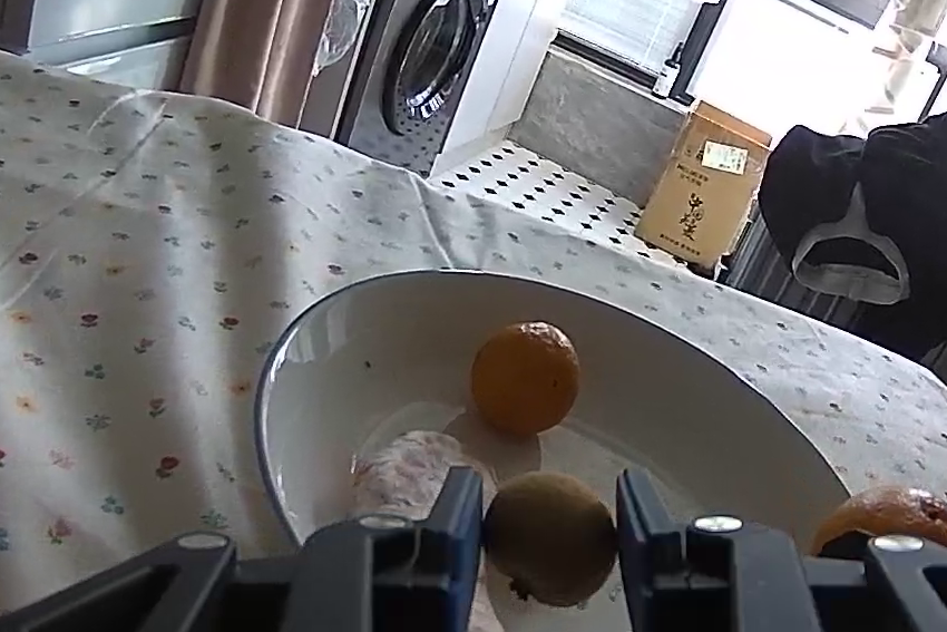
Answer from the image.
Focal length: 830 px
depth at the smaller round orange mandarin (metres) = 0.282
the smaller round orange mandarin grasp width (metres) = 0.041
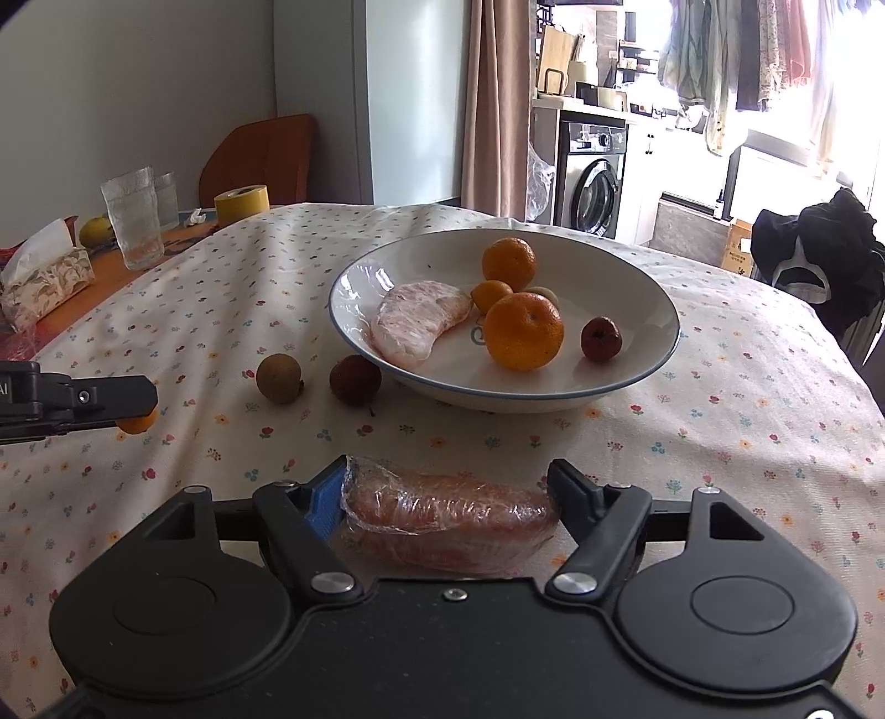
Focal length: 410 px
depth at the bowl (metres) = 0.252
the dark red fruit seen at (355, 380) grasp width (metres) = 0.025
